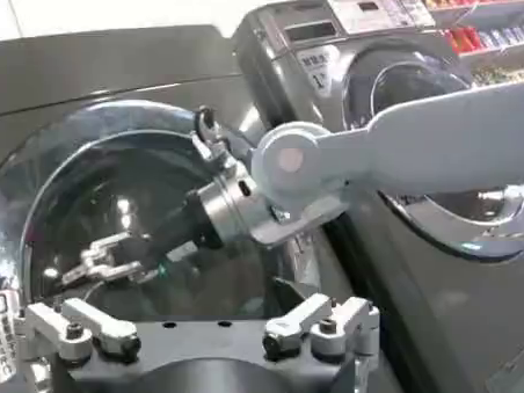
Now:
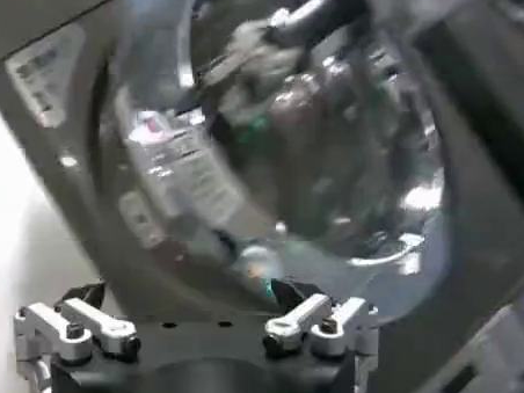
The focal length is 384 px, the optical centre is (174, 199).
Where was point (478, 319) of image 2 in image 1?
out of view
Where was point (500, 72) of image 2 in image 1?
[383, 254]
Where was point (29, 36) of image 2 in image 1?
out of view
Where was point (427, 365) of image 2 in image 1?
out of view
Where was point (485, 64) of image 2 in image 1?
[371, 243]
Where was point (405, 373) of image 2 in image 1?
out of view
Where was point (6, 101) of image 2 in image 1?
out of view
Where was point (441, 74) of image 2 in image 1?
[334, 244]
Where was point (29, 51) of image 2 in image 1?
out of view
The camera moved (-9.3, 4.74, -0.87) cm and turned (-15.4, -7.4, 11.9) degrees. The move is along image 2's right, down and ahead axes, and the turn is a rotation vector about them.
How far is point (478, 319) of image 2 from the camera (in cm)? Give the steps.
Match in image 1: out of view, so can't triangulate
Depth: about 58.6 cm
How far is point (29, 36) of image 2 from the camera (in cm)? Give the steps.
Match in image 1: out of view, so can't triangulate
Depth: about 55.4 cm
